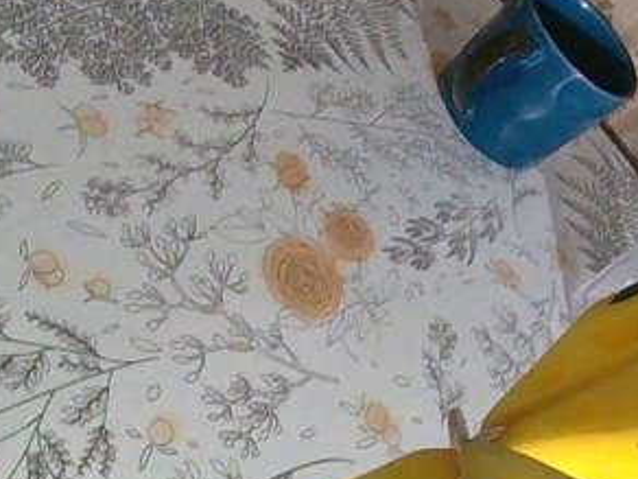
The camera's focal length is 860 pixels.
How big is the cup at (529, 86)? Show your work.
Physical span ≈ 11.3 cm
Endpoints: (468, 141), (606, 17)
Span in pixels = √((606 - 468)² + (141 - 17)²) = 186 px
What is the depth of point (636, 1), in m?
0.64
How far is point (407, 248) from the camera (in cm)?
42.2
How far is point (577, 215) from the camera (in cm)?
55.4
